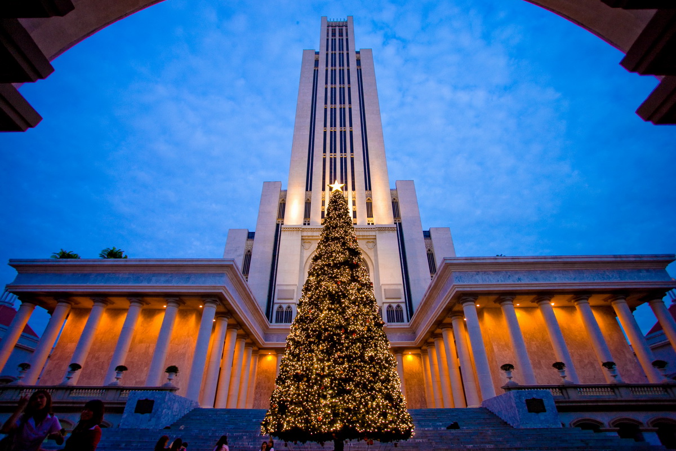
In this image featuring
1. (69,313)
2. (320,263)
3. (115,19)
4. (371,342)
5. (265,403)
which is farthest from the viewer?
(265,403)

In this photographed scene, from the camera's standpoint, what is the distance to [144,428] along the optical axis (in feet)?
45.9

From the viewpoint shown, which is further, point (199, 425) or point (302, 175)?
point (302, 175)

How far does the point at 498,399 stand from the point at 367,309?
9253 millimetres

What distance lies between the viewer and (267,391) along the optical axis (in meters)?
28.2

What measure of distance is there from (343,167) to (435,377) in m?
28.3

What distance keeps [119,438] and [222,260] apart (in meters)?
9.46

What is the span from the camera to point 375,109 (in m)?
48.7

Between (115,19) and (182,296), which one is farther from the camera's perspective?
(182,296)

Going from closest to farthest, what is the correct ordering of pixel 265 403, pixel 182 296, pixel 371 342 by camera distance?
pixel 371 342
pixel 182 296
pixel 265 403

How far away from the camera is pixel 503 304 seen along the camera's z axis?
1980 centimetres

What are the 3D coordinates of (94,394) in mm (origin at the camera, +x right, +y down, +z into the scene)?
(-12482, 8673, 17000)

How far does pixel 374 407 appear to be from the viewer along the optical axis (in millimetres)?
9609

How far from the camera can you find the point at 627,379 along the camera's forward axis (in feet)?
68.9

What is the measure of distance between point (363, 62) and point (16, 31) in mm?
55948

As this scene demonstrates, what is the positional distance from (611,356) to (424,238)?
79.2ft

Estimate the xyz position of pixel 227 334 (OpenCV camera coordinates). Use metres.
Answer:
(-7.73, 7.61, 23.28)

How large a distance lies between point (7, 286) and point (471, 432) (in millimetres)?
26447

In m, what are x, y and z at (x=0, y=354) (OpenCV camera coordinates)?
(-18.99, 7.27, 18.66)

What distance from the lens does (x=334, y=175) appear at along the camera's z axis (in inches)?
1747

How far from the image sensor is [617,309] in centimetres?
2103

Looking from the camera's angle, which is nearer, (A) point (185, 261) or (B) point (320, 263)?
(B) point (320, 263)

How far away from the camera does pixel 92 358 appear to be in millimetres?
21891
